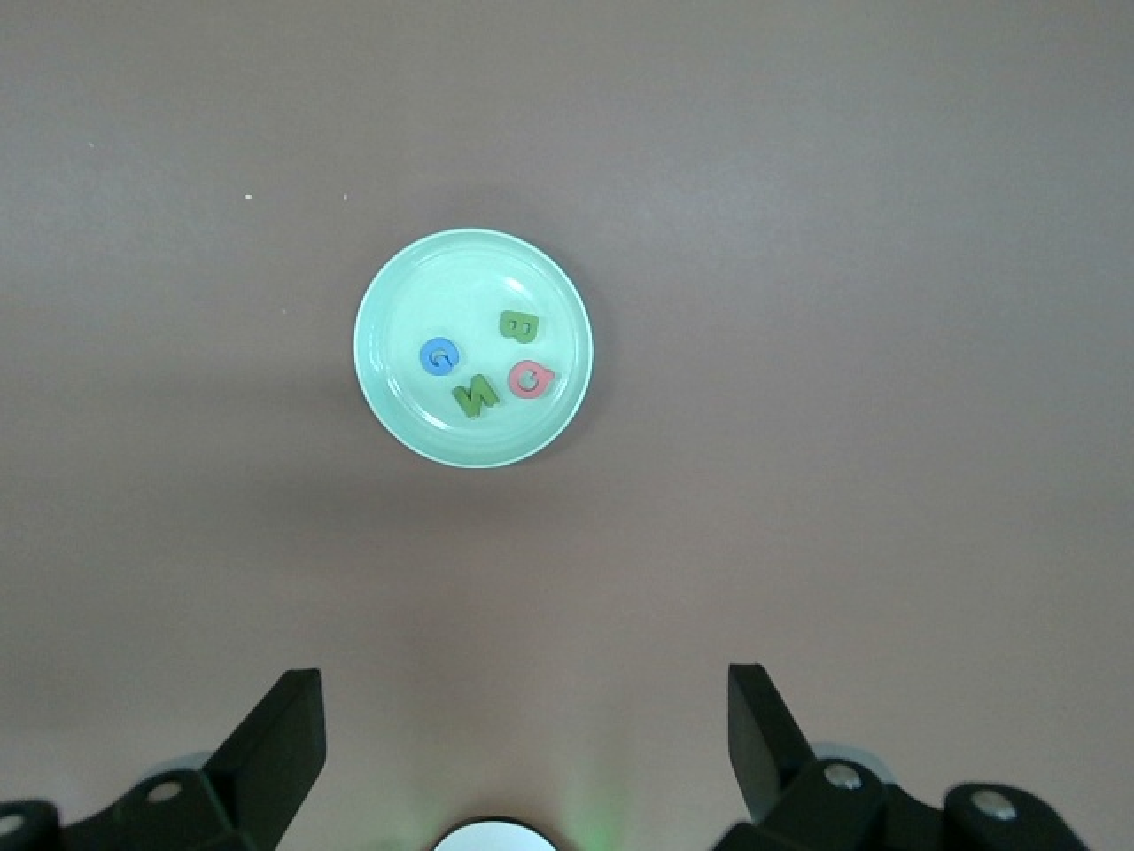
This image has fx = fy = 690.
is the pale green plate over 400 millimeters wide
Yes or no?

No.

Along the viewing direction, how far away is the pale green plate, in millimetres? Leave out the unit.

589

